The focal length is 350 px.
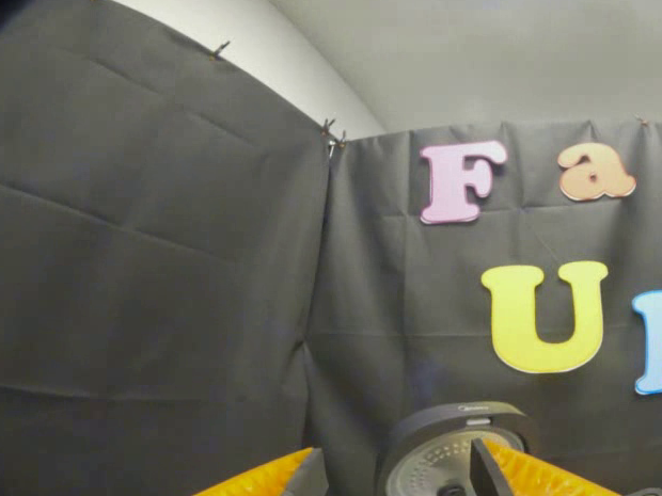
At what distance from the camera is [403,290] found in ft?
3.294

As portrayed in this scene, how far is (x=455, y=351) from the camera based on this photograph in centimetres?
83.9

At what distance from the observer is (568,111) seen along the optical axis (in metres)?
2.161

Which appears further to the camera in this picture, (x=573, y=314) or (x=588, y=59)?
(x=588, y=59)

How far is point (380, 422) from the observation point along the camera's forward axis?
0.849 metres

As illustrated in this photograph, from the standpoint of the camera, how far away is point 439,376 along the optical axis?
2.720 ft

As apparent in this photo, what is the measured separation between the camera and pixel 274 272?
1071mm

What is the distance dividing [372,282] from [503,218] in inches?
18.71

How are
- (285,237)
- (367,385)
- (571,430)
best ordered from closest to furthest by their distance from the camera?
1. (571,430)
2. (367,385)
3. (285,237)

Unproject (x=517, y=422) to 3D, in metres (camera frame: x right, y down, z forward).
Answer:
(0.233, 0.259, 0.338)

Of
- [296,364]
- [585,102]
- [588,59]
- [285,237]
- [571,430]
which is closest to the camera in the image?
[571,430]

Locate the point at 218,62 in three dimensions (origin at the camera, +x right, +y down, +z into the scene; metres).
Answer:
(-0.429, -0.739, 0.992)

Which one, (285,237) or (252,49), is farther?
(252,49)

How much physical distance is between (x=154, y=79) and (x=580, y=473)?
167.2cm

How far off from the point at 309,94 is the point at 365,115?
2.944ft

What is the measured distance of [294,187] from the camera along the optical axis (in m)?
1.220

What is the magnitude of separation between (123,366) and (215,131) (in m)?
0.774

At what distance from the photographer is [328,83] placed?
8.161ft

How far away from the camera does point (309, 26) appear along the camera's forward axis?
85.87 inches

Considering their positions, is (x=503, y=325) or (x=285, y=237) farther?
(x=285, y=237)

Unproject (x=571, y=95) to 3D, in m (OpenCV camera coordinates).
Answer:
(1.829, -1.487, 1.987)

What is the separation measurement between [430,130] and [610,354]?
3.707 feet

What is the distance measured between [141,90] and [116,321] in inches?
26.03
